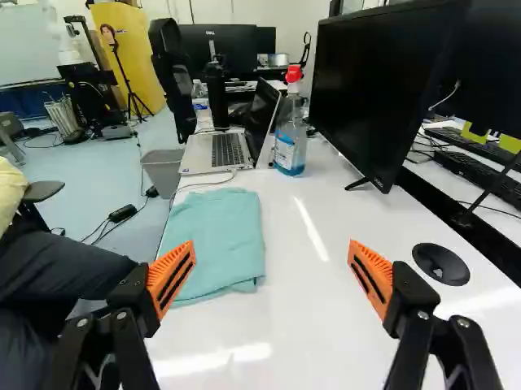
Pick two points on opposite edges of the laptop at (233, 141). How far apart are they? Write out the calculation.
Physical size ≈ 30.4 cm
Edge pixels: (195, 174), (279, 103)
Size in pixels = √((279 − 195)² + (174 − 103)²) = 110 px
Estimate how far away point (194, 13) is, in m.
3.14
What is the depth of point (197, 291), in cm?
29.3
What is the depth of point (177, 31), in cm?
93.5
